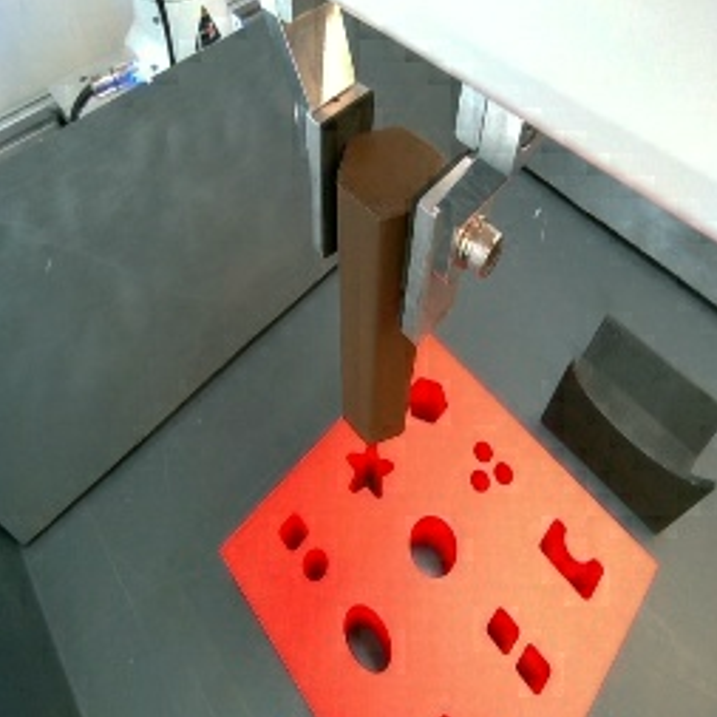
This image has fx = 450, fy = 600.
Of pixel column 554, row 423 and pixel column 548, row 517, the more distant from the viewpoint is pixel column 554, row 423.
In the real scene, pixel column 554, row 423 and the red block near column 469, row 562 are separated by 6.2in, point to point.
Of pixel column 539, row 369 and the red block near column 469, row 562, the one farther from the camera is pixel column 539, row 369.
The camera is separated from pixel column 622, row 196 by 22.8in.
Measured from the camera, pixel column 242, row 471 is 16.1in away.
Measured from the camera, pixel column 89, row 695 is 12.9in away.
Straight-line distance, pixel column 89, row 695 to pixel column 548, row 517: 14.3in.
